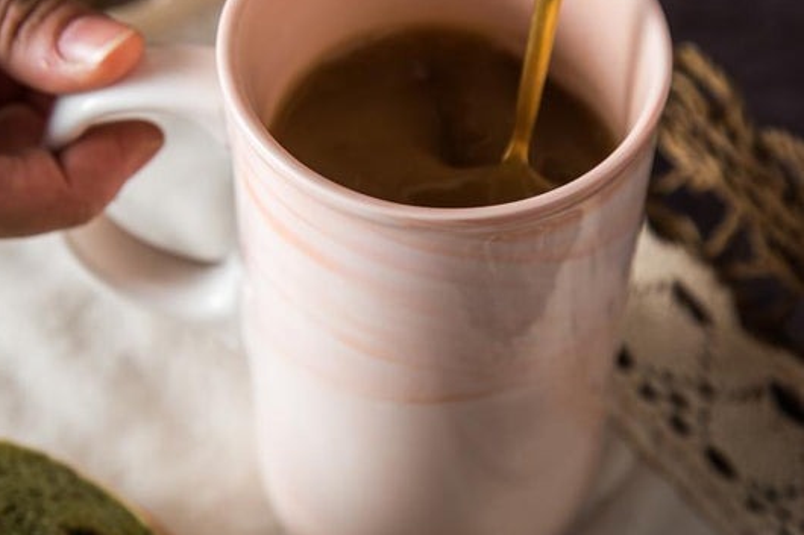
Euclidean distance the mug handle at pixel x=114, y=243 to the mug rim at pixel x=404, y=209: 110 millimeters
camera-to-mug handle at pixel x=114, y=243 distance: 465 millimeters
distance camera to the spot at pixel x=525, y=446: 435 millimeters
